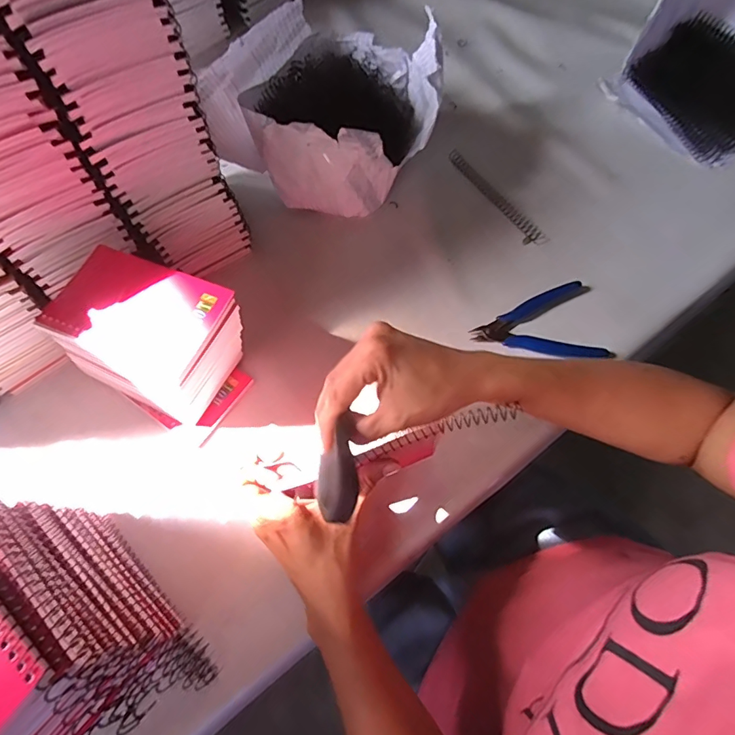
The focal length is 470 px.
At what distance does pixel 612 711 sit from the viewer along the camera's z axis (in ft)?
0.822

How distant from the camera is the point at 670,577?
0.277m

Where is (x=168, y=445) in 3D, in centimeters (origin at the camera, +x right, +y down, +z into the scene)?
(-18.0, 7.0, 42.2)

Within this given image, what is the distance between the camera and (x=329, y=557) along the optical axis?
1.037 ft

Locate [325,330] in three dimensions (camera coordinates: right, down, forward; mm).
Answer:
(-42, -37, 466)

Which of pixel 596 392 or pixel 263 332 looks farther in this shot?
pixel 263 332

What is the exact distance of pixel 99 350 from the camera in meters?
0.357

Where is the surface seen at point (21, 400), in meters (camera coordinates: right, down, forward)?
(-0.331, 0.032, 0.447)

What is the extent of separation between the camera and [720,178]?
52.8cm

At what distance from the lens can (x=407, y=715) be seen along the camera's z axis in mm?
309

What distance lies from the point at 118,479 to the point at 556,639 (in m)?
0.382

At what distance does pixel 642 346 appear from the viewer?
1.551ft

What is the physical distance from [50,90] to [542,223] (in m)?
0.450

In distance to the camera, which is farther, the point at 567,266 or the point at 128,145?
the point at 567,266

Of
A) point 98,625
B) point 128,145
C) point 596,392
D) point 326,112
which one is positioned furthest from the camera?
point 326,112

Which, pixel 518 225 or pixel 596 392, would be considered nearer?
pixel 596 392

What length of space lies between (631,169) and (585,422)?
36.6cm

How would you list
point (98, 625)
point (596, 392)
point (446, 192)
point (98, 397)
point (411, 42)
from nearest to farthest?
point (98, 625), point (596, 392), point (98, 397), point (446, 192), point (411, 42)

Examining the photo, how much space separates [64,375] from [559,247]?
0.517 meters

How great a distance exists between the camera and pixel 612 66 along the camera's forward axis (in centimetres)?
59.3

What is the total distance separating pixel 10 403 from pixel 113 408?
0.345 ft

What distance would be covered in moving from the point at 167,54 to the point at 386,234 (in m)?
0.259

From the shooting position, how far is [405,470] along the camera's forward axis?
1.317 feet
